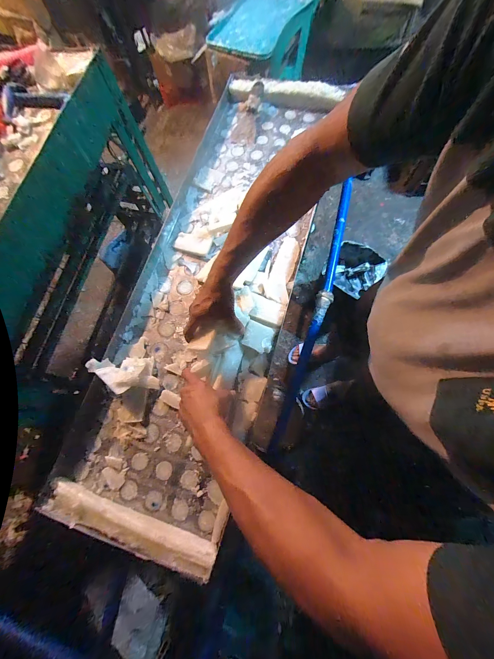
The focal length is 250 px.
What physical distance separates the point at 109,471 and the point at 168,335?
305 millimetres

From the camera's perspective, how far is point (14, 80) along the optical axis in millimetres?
765

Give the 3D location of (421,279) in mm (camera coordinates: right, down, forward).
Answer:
(191, -55, 271)

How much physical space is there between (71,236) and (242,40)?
47.01 inches

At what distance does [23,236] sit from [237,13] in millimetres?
1427

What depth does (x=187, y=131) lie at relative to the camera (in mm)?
2004

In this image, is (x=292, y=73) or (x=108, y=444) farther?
(x=292, y=73)

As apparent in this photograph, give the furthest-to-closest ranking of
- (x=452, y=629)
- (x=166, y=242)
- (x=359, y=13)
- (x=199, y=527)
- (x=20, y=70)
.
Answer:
(x=359, y=13), (x=20, y=70), (x=166, y=242), (x=199, y=527), (x=452, y=629)

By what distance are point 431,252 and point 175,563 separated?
1.990 feet

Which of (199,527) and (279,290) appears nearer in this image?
(199,527)

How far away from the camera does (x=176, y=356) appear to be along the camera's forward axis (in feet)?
1.905

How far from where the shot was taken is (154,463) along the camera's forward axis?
0.513 metres

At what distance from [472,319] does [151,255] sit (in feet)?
2.112

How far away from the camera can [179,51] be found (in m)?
1.553

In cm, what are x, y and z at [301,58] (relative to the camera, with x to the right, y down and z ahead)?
(27.5, -137.2, 125.6)

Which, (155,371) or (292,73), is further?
(292,73)

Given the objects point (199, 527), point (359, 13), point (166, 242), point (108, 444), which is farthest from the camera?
point (359, 13)

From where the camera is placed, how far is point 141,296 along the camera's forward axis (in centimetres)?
61.5

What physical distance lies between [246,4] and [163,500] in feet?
6.495

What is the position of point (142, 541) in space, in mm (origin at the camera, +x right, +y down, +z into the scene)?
(-191, 385, 451)

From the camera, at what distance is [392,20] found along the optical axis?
1.166m

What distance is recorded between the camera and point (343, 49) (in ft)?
4.110

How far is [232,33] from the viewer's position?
1.144 metres
